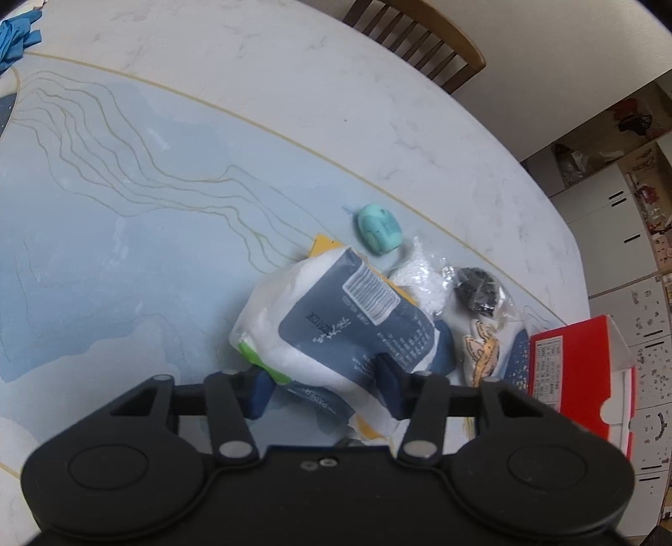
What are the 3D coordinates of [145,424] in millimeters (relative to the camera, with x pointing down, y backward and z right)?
(33, -60, -44)

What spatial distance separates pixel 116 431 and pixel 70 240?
14.2 cm

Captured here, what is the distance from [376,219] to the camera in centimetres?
22.1

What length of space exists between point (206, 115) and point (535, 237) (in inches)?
18.98

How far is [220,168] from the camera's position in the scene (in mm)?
195

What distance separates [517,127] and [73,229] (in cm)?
142.9

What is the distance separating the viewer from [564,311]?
417 millimetres

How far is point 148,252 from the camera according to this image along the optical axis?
158mm

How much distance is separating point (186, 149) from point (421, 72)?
1.005 meters

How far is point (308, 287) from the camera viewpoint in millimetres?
135

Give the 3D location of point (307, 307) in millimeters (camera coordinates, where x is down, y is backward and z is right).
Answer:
(9, -133, -10)

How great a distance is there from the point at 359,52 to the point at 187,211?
1.101 feet

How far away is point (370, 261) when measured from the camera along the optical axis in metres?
0.232

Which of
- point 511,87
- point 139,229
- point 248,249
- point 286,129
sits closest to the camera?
point 139,229

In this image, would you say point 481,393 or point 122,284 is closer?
point 481,393

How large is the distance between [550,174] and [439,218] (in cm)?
285.5

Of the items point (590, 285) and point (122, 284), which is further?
point (590, 285)

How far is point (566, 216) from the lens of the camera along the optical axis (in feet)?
6.421

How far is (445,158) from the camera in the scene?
33.8 centimetres

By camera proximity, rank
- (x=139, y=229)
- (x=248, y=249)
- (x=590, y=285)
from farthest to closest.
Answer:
(x=590, y=285) > (x=248, y=249) > (x=139, y=229)

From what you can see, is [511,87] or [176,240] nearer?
[176,240]

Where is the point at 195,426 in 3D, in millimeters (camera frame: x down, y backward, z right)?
(73, -143, -71)

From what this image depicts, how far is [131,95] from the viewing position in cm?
17.2
